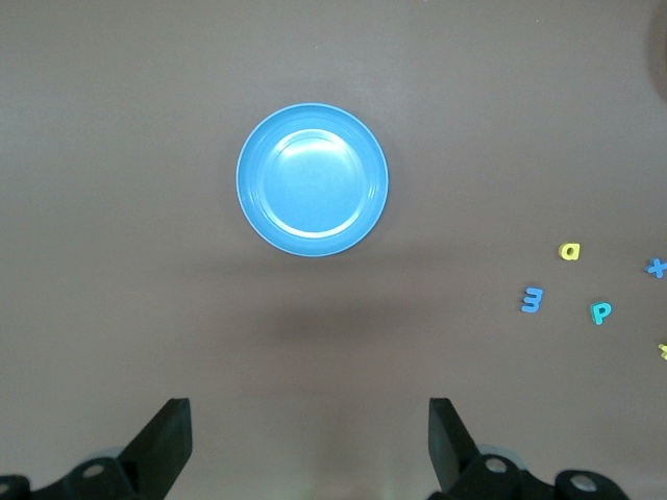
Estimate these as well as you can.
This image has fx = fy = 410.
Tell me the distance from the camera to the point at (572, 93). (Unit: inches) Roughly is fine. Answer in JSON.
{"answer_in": 21}
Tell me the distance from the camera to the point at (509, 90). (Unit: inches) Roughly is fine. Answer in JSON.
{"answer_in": 21}
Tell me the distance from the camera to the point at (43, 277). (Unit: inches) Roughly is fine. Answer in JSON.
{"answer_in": 22}
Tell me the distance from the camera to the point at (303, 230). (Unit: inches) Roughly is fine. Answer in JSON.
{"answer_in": 22}
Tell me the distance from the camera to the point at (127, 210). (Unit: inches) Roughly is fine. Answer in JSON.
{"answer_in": 22}
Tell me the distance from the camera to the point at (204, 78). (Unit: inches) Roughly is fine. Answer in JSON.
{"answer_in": 20}
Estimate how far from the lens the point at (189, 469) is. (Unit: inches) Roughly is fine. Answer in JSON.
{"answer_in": 25}
